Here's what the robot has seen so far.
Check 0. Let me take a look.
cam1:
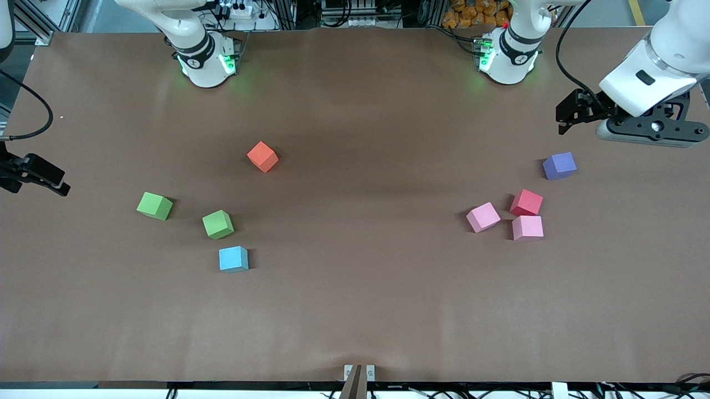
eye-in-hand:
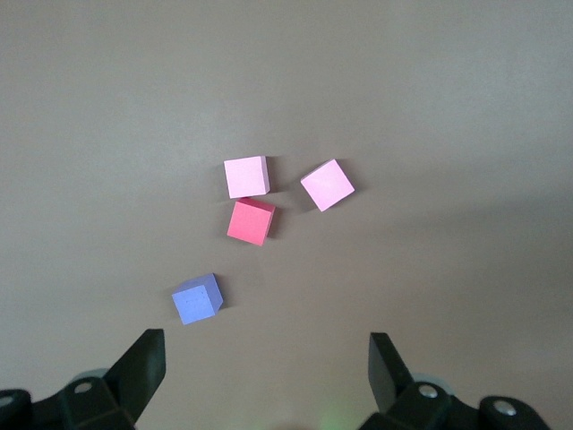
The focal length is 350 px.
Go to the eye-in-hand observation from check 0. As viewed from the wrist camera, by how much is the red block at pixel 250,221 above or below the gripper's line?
Up 0.022 m.
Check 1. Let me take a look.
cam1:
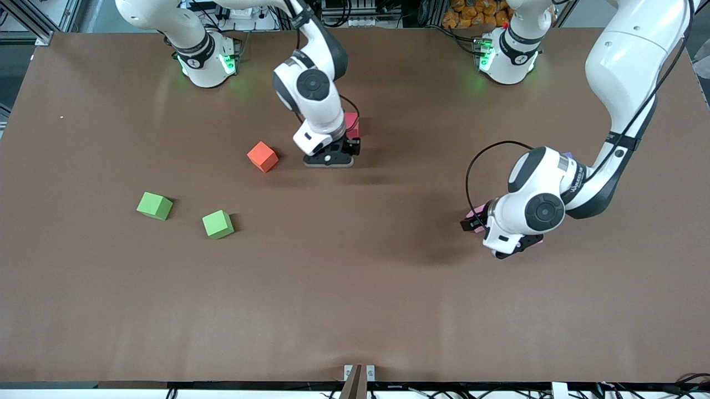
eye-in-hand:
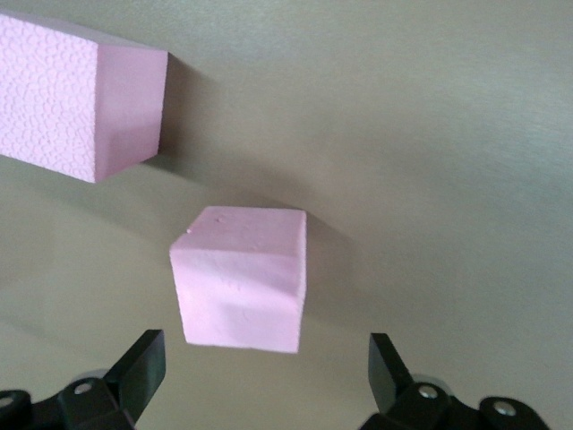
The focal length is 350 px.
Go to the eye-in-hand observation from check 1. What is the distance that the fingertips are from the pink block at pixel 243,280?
0.035 m.
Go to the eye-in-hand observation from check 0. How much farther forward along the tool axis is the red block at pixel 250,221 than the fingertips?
0.403 m.
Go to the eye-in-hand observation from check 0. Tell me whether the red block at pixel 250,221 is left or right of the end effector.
Left.
